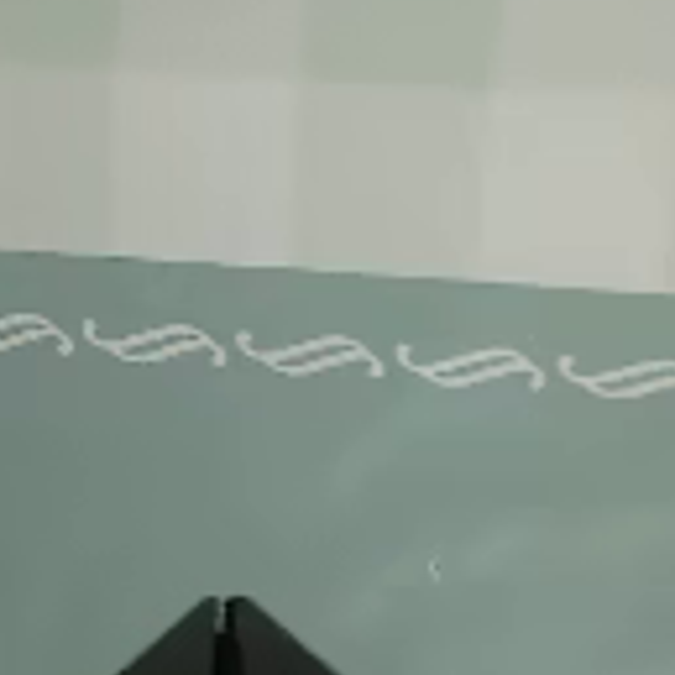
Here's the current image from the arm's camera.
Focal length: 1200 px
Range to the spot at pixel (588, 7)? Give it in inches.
10 inches
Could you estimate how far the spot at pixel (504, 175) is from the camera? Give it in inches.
11 inches
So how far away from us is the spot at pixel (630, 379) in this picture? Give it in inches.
11 inches
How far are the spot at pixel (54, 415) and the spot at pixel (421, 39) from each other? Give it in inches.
5 inches
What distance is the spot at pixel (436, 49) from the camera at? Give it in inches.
10 inches
